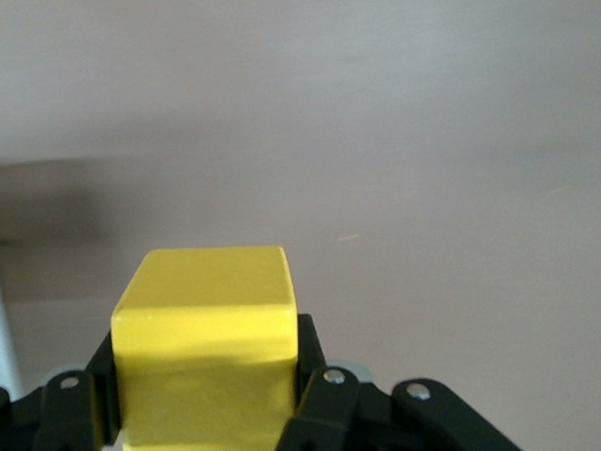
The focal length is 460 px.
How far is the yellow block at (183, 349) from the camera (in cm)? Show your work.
Real span ≈ 5.1 cm
Edge pixels: (113, 349), (296, 349)
Span in the image = 296 - 113 = 183 px
Depth = focal length · real span / span in the image = 460 · 5.1 / 183 = 12.8 cm
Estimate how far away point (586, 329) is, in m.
0.55
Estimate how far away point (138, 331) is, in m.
0.13
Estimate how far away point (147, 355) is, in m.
0.13
